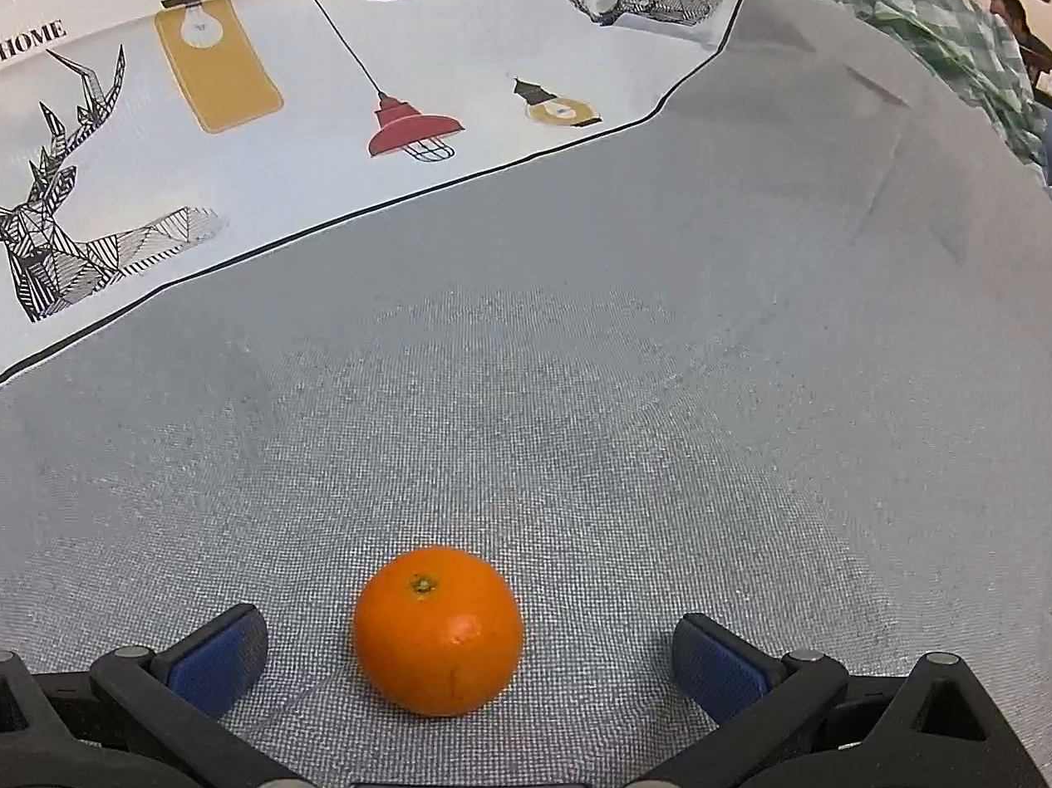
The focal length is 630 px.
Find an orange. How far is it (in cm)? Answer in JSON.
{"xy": [437, 626], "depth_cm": 11.9}
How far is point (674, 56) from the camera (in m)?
0.46
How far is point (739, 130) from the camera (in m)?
0.40
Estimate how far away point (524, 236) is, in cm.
28.4
